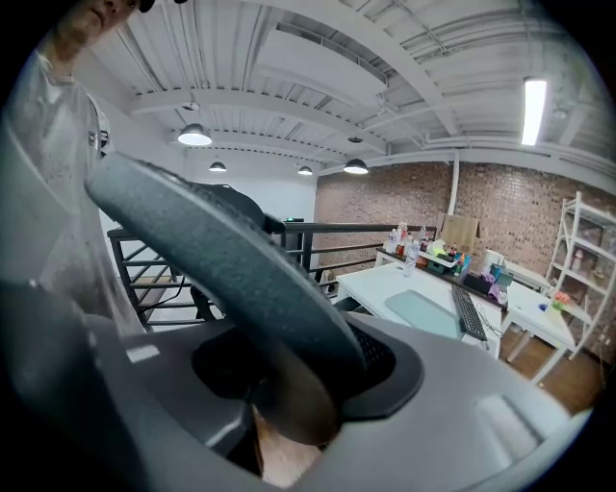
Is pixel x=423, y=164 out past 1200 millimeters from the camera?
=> Yes.
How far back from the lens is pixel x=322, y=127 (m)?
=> 2.385 meters.
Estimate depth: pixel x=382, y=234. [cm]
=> 373.2 centimeters.
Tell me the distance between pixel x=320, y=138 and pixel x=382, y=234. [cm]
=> 321.2 centimeters.
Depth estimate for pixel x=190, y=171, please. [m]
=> 4.092 meters.
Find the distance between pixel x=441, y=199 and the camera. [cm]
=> 226.1 centimeters.
